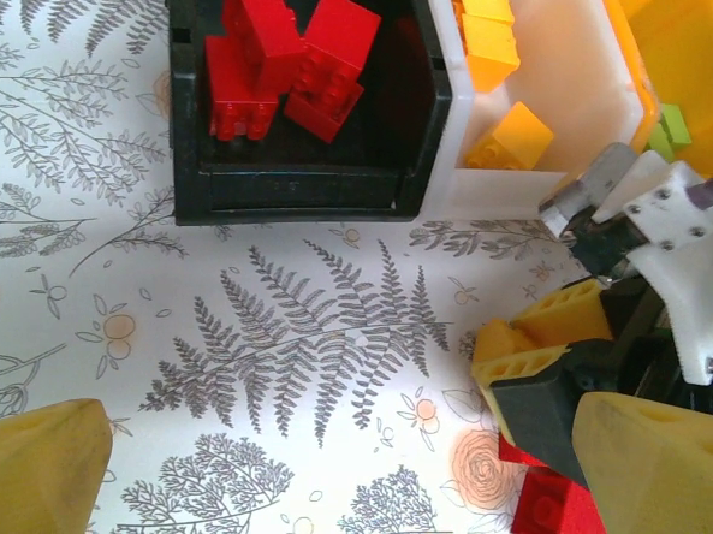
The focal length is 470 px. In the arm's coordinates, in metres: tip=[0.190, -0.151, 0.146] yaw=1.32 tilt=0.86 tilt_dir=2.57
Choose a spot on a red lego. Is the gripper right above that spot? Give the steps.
Red lego: at (257, 17)
Where the gripper would land: (238, 419)
Error right in the picture ~ -0.011 m (as if seen from straight overhead; perspective puts the point's pixel right of the landing spot)
Error up in the picture ~ 0.165 m
Picture right, in the arm's axes = (cos(yaw), sin(yaw)) = (cos(1.32), sin(1.32)) = (0.248, 0.969)
Picture up, in the arm's axes = (-sin(yaw), cos(yaw)) = (-0.969, 0.248)
Move = error right * picture right + error up * picture up = -0.011 * (0.248, 0.969) + 0.165 * (-0.969, 0.248) = (-0.163, 0.030) m
Target = tip + move = (0.190, -0.151) + (-0.163, 0.030) = (0.027, -0.121) m
Distance to move = sqrt((-0.163)**2 + 0.030**2) = 0.166 m
Lined up (within 0.02 m)? 0.166 >= 0.02, so no
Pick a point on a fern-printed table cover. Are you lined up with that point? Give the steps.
Fern-printed table cover: at (275, 368)
Where the gripper would land: (238, 419)
Error right in the picture ~ 0.017 m
Error up in the picture ~ 0.024 m
Picture right, in the arm's axes = (cos(yaw), sin(yaw)) = (cos(1.32), sin(1.32)) = (0.248, 0.969)
Picture up, in the arm's axes = (-sin(yaw), cos(yaw)) = (-0.969, 0.248)
Move = error right * picture right + error up * picture up = 0.017 * (0.248, 0.969) + 0.024 * (-0.969, 0.248) = (-0.019, 0.022) m
Target = tip + move = (0.190, -0.151) + (-0.019, 0.022) = (0.171, -0.129) m
Distance to move = sqrt((-0.019)**2 + 0.022**2) = 0.029 m
Lined up (within 0.02 m)? 0.029 >= 0.02, so no
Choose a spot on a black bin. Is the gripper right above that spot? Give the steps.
Black bin: at (369, 176)
Where the gripper would land: (238, 419)
Error right in the picture ~ 0.049 m
Error up in the picture ~ 0.107 m
Picture right, in the arm's axes = (cos(yaw), sin(yaw)) = (cos(1.32), sin(1.32)) = (0.248, 0.969)
Picture up, in the arm's axes = (-sin(yaw), cos(yaw)) = (-0.969, 0.248)
Move = error right * picture right + error up * picture up = 0.049 * (0.248, 0.969) + 0.107 * (-0.969, 0.248) = (-0.092, 0.074) m
Target = tip + move = (0.190, -0.151) + (-0.092, 0.074) = (0.098, -0.077) m
Distance to move = sqrt((-0.092)**2 + 0.074**2) = 0.118 m
Lined up (within 0.02 m)? 0.118 >= 0.02, so no
